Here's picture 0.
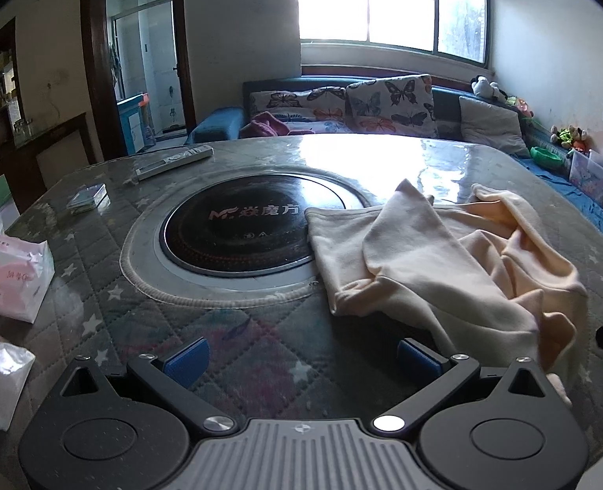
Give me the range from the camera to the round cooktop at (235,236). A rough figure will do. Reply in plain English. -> Roughly 312 millimeters from the viewpoint.
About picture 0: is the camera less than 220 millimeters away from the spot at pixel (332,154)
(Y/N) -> N
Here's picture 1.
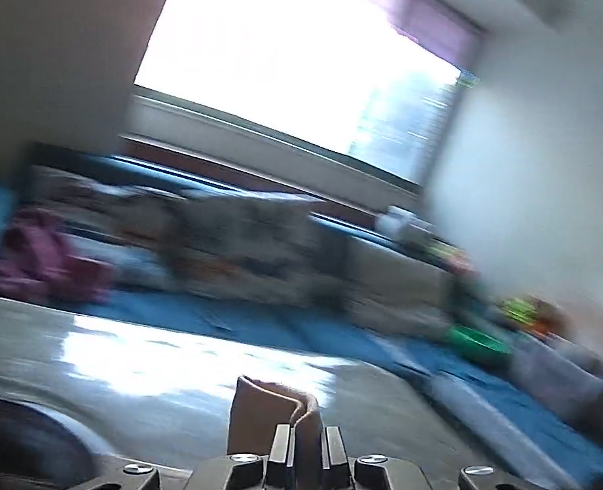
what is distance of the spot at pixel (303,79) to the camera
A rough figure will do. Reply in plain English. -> It's about 2877 millimeters away.
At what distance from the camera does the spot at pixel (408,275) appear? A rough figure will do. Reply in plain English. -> Somewhere near 2384 millimeters.
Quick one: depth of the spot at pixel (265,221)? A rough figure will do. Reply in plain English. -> It's 2039 millimeters away.
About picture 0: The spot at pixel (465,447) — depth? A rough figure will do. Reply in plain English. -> 44 millimeters, roughly.
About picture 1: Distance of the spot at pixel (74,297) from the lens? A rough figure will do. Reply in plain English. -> The depth is 1348 millimeters.
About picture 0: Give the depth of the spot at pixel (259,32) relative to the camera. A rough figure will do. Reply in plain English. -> Roughly 1565 millimeters.
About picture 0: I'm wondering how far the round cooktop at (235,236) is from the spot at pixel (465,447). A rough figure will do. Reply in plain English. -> Around 294 millimeters, point to point.
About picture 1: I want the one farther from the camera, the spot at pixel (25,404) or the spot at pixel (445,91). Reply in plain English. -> The spot at pixel (445,91), by depth.
